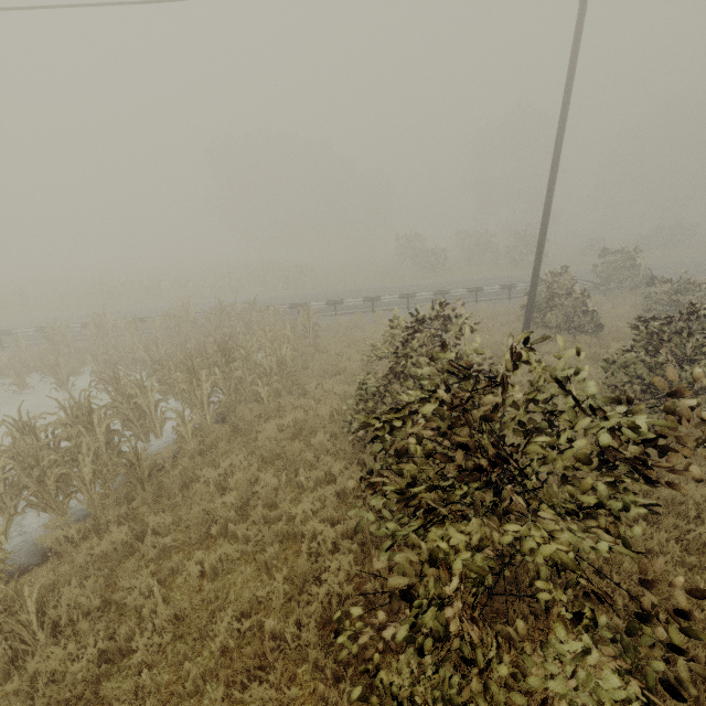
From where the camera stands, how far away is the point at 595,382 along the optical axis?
3.34 meters

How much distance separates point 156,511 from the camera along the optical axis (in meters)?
6.11

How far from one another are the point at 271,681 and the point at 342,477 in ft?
12.2

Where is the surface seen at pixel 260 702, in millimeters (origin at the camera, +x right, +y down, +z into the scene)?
(-931, 3527, 3566)

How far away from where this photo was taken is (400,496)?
3285 mm

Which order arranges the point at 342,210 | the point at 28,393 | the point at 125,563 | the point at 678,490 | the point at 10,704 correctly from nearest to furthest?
the point at 678,490
the point at 10,704
the point at 125,563
the point at 28,393
the point at 342,210

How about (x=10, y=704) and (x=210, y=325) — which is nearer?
(x=10, y=704)

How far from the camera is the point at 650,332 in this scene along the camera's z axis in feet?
24.5

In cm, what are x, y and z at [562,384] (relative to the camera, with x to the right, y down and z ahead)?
(200, 30, 337)

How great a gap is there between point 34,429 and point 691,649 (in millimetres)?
10547

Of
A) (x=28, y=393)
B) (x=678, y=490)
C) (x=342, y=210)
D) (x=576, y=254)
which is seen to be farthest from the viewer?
(x=342, y=210)

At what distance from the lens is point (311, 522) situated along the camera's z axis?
18.7 ft

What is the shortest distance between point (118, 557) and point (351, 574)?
3.86 m

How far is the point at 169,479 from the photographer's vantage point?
282 inches

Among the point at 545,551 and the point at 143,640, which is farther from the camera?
the point at 143,640

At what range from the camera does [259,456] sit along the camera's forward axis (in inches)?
313

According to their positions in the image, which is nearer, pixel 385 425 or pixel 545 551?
pixel 545 551
